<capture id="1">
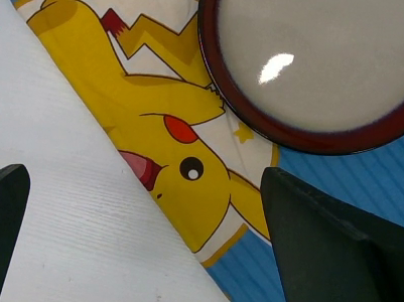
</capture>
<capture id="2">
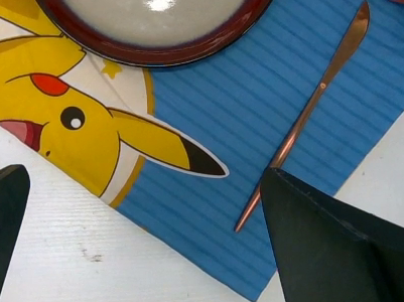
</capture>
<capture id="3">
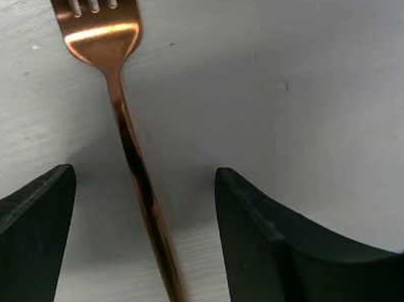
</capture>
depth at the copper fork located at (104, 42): 5 inches
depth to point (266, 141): 6 inches
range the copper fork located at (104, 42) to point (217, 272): 4 inches
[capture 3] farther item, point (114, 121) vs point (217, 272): Point (217, 272)
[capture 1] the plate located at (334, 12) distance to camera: 12 inches
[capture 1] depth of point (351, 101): 13 inches
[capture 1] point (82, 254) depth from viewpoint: 13 inches
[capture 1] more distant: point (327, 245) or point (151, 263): Point (151, 263)
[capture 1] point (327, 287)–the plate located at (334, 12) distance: 10 inches
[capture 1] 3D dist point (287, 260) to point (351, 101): 9 inches
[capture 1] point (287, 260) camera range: 5 inches
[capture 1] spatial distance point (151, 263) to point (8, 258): 8 inches
